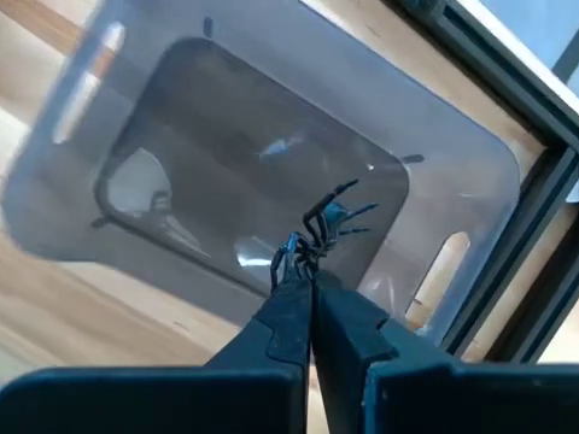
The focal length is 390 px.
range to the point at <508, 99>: 26.6 cm
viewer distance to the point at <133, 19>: 21.7 cm
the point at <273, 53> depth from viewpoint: 23.6 cm
